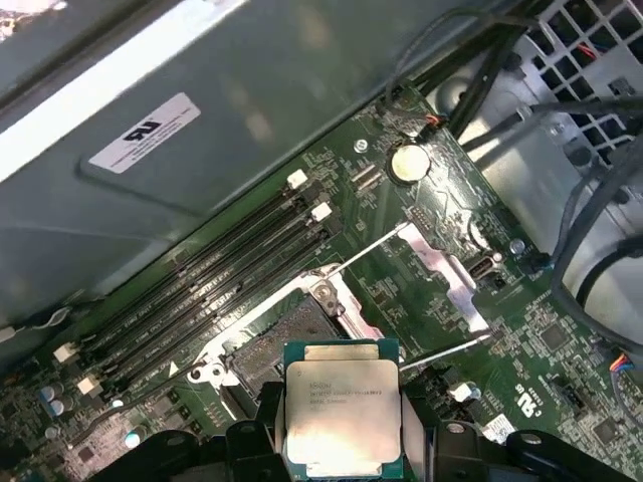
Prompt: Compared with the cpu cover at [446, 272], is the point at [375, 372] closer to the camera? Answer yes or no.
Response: yes

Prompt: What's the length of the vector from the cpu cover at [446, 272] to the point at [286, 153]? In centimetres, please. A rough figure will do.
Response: 11 centimetres

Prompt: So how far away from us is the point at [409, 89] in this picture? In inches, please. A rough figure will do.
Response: 9 inches

